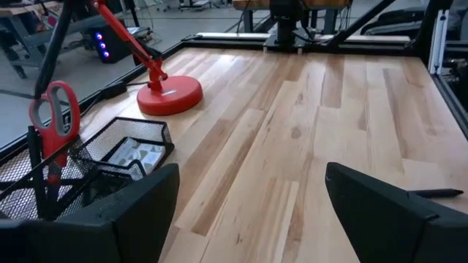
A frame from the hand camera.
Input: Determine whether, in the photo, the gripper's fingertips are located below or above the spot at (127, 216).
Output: above
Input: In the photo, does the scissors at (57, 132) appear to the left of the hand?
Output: yes
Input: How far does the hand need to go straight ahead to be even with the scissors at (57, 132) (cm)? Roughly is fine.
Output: about 17 cm
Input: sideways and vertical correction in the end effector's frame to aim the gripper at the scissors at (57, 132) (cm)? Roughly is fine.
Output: 22 cm left, then 4 cm down
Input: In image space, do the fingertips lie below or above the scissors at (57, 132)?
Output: below
